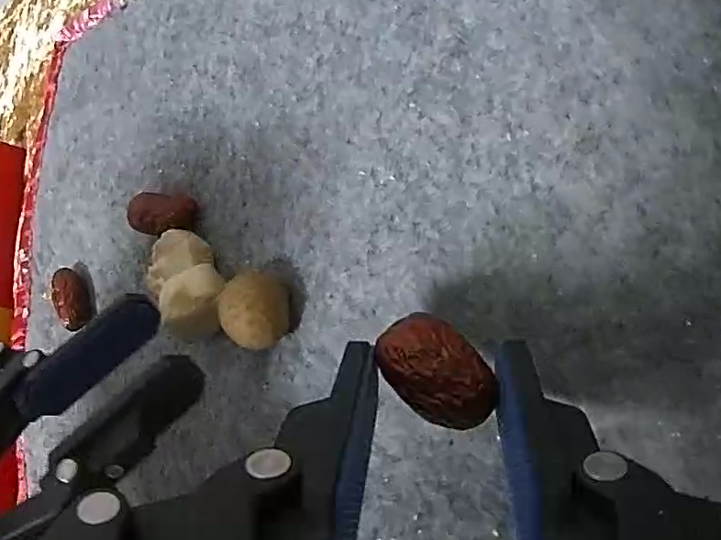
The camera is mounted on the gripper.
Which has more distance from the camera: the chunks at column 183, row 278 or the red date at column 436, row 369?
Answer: chunks
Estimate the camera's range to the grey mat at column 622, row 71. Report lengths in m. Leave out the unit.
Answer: 0.119
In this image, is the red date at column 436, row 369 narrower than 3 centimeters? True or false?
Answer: true
